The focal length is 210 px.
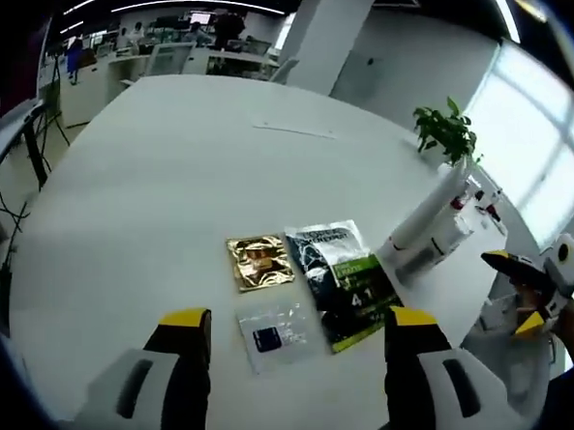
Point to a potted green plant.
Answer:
[447,131]

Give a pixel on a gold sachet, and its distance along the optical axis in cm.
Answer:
(260, 262), 21.6 cm

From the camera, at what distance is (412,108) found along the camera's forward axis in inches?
80.14

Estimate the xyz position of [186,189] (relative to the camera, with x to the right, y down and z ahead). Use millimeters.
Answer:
(-138, -35, 254)

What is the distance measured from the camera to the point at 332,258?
0.792ft

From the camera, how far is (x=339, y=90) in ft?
10.094

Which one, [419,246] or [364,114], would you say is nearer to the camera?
[419,246]

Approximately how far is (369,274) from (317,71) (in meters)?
3.031

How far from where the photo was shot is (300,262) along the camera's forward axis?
227 millimetres

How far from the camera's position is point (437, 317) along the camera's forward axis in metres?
0.220

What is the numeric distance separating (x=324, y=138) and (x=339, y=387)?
20.83 inches

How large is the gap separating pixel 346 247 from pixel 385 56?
3.389m

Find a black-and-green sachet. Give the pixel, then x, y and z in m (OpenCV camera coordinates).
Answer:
(343,281), at (0.065, 0.078, 0.222)

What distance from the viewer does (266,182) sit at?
31.3cm

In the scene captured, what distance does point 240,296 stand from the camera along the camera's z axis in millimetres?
185

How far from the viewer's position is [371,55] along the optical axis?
233.2cm

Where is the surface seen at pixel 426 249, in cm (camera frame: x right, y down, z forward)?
(17.4, 4.3, 21.0)

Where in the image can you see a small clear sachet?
(274,335)

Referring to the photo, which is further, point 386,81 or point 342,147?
point 386,81

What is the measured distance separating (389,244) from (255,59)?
101.40 inches
